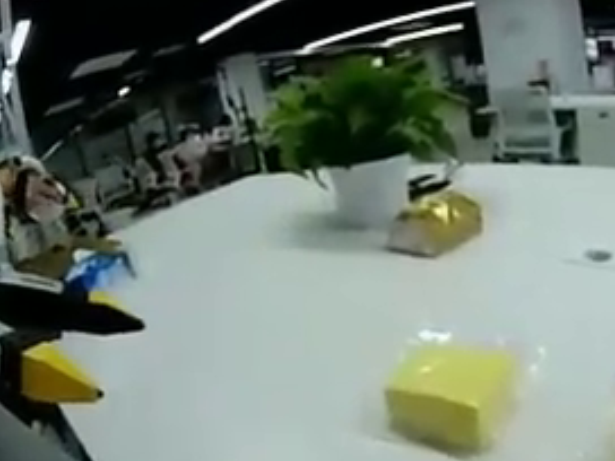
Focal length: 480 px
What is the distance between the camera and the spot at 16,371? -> 235 millimetres.
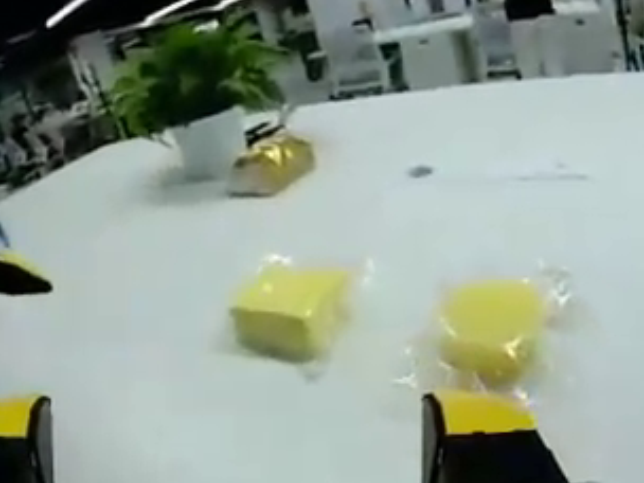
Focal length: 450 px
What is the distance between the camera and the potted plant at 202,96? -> 812 millimetres.
